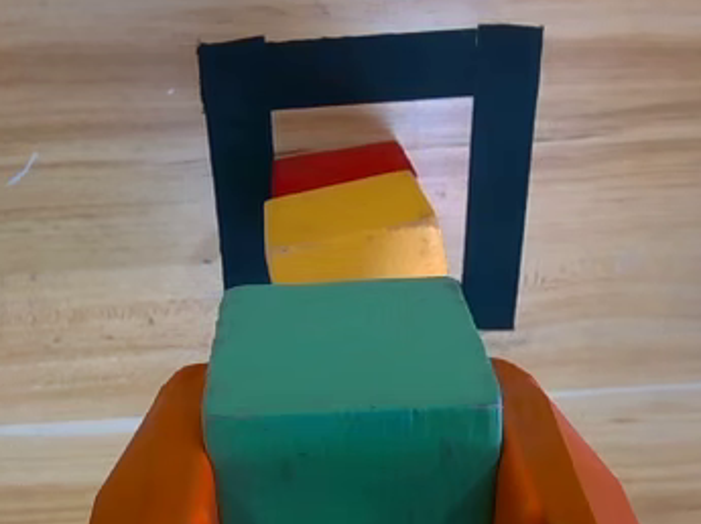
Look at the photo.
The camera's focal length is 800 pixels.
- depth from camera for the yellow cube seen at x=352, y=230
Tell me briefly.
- The range from the camera to the yellow cube seen at x=352, y=230 is 0.19 m.
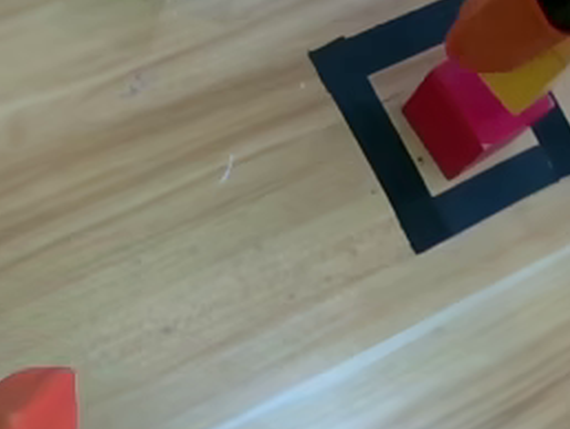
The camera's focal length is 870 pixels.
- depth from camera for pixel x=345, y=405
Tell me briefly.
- The range from the camera to pixel x=345, y=405 is 0.36 m.
